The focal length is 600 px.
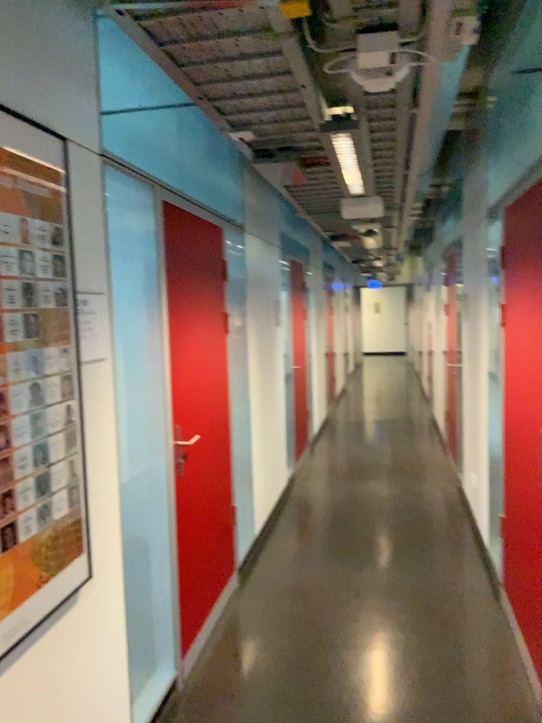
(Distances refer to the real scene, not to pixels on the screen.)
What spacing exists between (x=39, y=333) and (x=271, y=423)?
3.27 metres

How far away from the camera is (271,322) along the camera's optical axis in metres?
4.73

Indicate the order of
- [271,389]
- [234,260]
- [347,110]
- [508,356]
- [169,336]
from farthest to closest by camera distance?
[271,389], [234,260], [508,356], [169,336], [347,110]

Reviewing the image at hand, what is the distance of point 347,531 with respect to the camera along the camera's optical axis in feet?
14.5

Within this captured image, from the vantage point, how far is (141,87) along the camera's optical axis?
4000 millimetres

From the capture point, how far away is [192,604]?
285 cm

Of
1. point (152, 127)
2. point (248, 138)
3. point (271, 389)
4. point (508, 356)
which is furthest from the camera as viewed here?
point (271, 389)

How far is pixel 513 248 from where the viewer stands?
8.75 feet

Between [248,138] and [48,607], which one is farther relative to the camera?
[248,138]

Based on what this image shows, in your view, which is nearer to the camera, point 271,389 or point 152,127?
point 152,127

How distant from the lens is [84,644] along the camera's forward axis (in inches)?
71.3

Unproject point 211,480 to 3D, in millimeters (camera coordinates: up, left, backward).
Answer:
(-661, 304, -3160)

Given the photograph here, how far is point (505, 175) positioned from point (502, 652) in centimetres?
258

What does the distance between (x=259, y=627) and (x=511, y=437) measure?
5.20 feet

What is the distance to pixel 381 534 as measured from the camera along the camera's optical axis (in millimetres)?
4344

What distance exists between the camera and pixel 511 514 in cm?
282

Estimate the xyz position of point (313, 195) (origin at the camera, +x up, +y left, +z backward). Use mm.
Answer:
(984, -270, -3754)

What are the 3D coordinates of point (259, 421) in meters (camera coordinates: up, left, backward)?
(-0.48, 0.07, -4.34)

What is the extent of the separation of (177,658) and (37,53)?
2.41 metres

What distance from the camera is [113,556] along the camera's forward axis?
79.4 inches

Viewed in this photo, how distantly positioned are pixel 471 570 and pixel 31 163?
334cm

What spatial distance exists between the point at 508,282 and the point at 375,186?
0.84 meters

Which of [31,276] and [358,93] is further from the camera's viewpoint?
[358,93]
